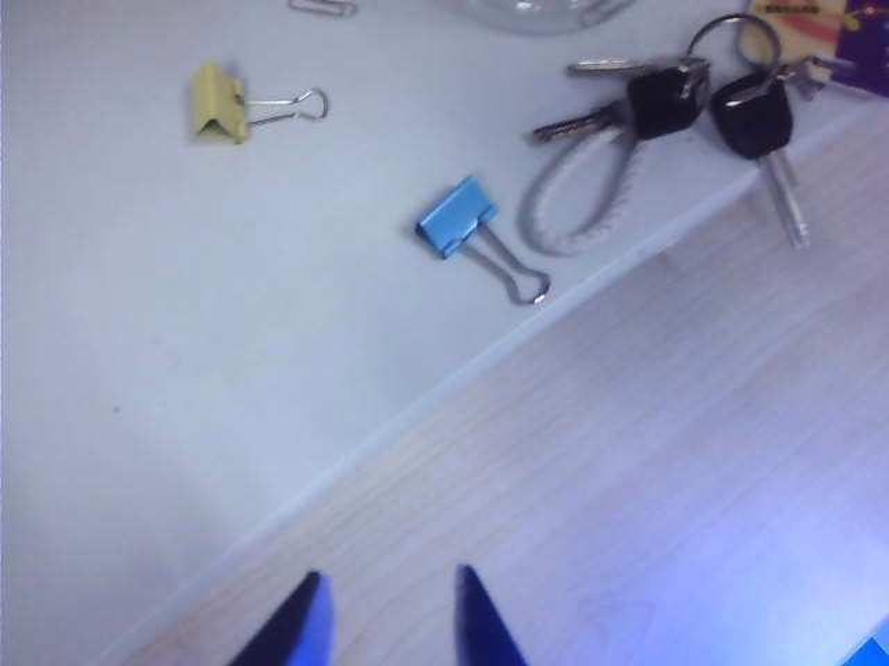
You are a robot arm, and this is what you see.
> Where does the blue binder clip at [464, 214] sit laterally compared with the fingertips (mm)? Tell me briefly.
11 millimetres right, more or less.
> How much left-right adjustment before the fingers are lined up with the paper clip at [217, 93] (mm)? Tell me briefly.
Estimate: 76 millimetres left.
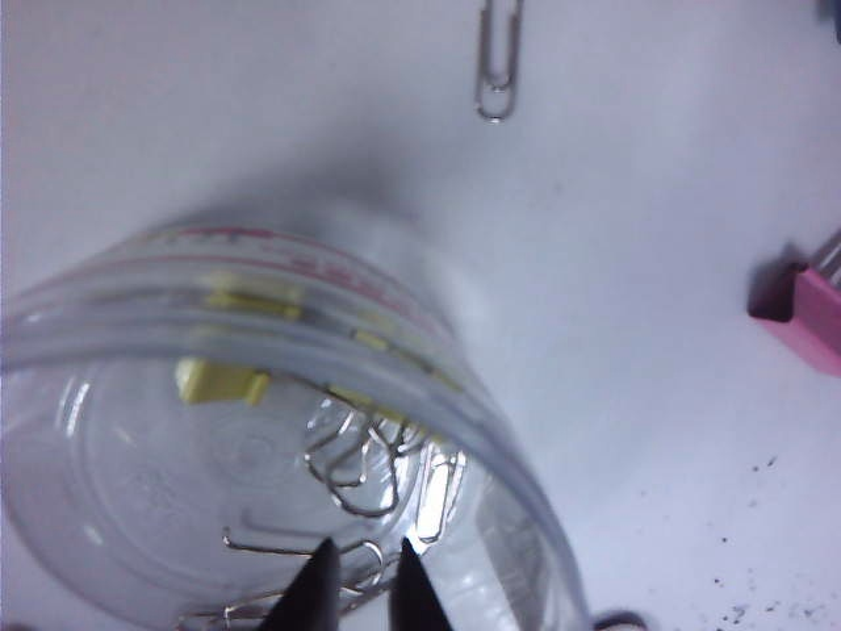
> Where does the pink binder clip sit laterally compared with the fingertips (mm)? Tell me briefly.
90 millimetres right, more or less.
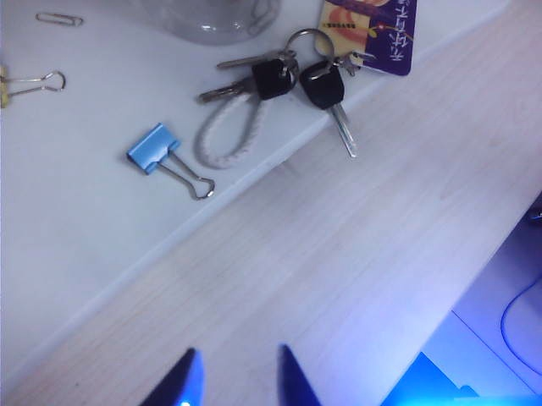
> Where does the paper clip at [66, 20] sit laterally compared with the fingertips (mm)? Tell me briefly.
123 millimetres left, more or less.
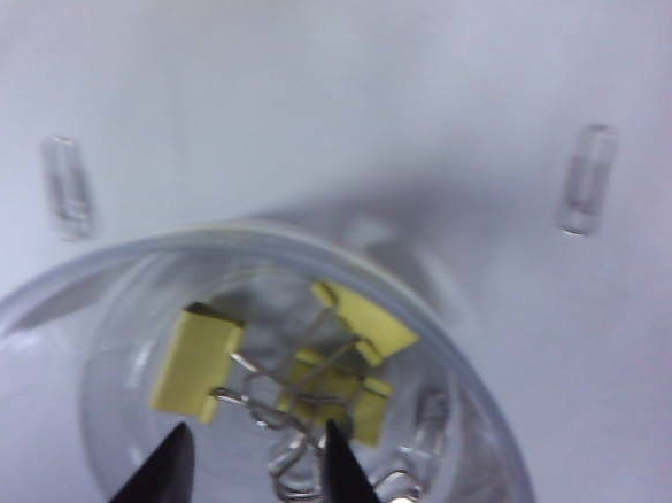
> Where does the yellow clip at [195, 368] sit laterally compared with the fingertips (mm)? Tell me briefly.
20 millimetres left, more or less.
